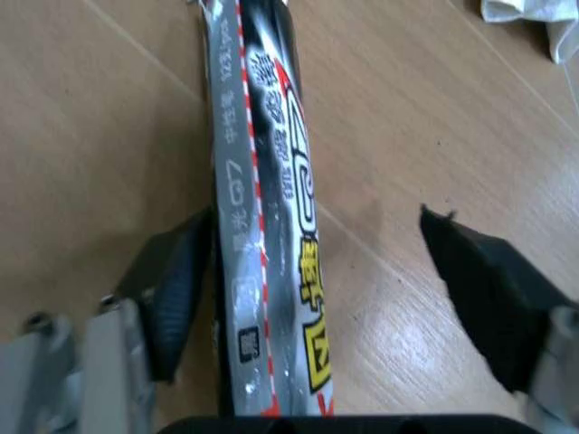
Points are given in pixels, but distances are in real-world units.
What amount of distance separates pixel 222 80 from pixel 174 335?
68mm

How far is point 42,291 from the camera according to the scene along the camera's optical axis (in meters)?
0.115

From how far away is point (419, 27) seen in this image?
0.184m

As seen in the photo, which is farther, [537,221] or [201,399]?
[537,221]

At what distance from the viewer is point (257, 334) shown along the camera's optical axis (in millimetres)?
93

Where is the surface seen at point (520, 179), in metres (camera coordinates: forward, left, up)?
(0.192, -0.156, 0.020)

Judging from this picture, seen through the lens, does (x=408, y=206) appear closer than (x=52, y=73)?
No

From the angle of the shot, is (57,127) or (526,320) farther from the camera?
(57,127)

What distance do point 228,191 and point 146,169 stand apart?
0.182 ft

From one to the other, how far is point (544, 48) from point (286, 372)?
10.31 inches

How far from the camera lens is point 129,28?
137mm

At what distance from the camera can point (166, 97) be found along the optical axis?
0.451ft

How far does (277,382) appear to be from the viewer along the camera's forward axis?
0.307ft

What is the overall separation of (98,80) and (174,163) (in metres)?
0.043

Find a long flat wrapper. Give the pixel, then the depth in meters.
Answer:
[267, 225], 0.099 meters

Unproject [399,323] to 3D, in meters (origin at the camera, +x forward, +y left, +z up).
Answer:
(0.155, -0.060, -0.042)

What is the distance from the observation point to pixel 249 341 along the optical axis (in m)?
0.092

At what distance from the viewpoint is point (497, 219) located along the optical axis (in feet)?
0.598
